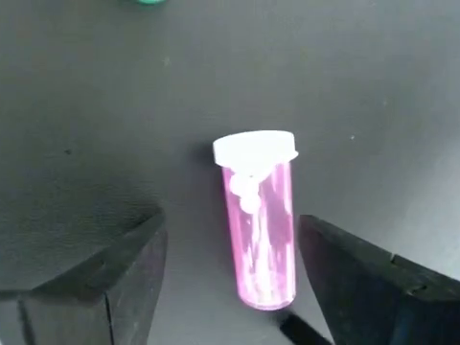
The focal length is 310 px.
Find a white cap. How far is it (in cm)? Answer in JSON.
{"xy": [254, 149], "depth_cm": 10.3}
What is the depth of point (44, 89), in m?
0.09
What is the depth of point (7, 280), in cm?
9.1
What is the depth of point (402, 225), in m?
0.19
